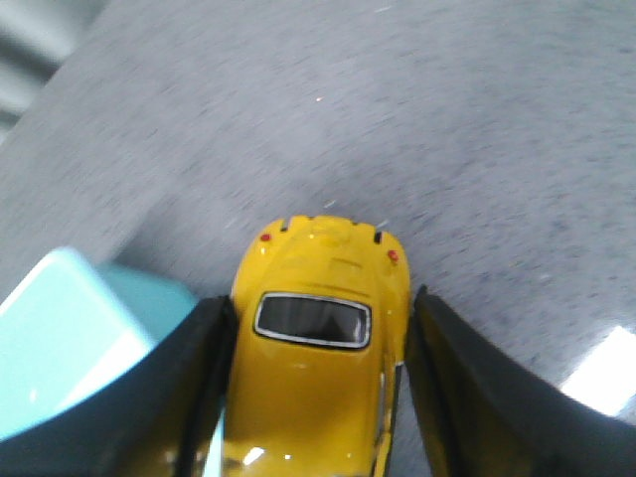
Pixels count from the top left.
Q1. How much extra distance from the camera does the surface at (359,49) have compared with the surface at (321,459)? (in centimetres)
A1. Something like 23.3 cm.

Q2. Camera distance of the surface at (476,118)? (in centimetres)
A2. It's about 30.0 cm away.

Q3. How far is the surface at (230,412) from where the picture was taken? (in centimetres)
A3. About 10.4 cm from the camera.

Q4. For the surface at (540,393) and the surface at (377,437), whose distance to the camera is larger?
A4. The surface at (377,437) is deeper.

